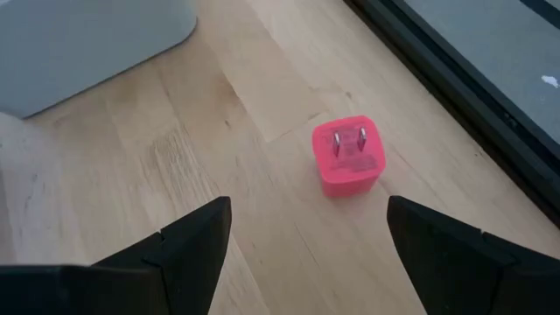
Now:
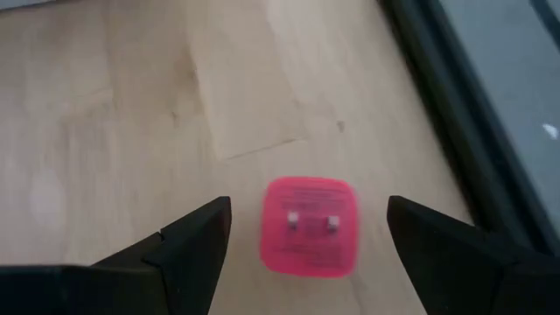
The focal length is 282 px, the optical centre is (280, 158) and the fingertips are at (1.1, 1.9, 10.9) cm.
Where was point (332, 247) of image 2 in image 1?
[365, 156]
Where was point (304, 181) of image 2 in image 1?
[335, 123]
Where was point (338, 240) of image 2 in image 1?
[368, 149]
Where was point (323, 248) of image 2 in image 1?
[359, 158]
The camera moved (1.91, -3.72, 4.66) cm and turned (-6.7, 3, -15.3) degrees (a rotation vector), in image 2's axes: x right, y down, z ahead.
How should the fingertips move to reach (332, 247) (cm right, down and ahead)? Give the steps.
In image 1: (365, 156)
Lens distortion: small
Without the rotation = (365, 156) rotated by (6.7, -3, 15.3) degrees = (351, 144)
Disparity in y = 144 - 247 = -103 px
Pixels from centre = 144 - 158 = -14 px
Depth = (focal length * move down - pixels from centre * move ahead) / disparity = (282 * (-3.72) - (-14) * 4.66) / (-103) = (-1049.04 - (-65.24)) / (-103) = -983.8 / (-103) = 9.6 cm
Right of the camera = (x - centre x) * depth / focal length = (332 - 280) * 9.6 / 282 = 1.8 cm
Down from the camera = (y - centre y) * depth / focal length = (247 - 158) * 9.6 / 282 = 3.0 cm
Offset = (right, down, depth) - fingertips = (1.8, 3.0, 9.6) - (1.1, 1.9, 10.9) = (0.7, 1.1, -1.3) cm
Would closing now pinch that exact spot? yes
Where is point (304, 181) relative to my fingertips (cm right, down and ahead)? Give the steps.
In image 1: (335, 123)
Lens distortion: small
Without the rotation = (335, 123) rotated by (6.7, -3, 15.3) degrees = (333, 104)
Disparity in y = 104 - 181 = -77 px
Pixels from centre = 104 - 158 = -54 px
Depth = (focal length * move down - pixels from centre * move ahead) / disparity = (282 * (-3.72) - (-54) * 4.66) / (-77) = (-1049.04 - (-251.64)) / (-77) = -797.4 / (-77) = 10.4 cm
Right of the camera = (x - centre x) * depth / focal length = (304 - 280) * 10.4 / 282 = 0.9 cm
Down from the camera = (y - centre y) * depth / focal length = (181 - 158) * 10.4 / 282 = 0.8 cm
Offset = (right, down, depth) - fingertips = (0.9, 0.8, 10.4) - (1.1, 1.9, 10.9) = (-0.2, -1.1, -0.5) cm
Would closing now pinch that exact spot? maybe
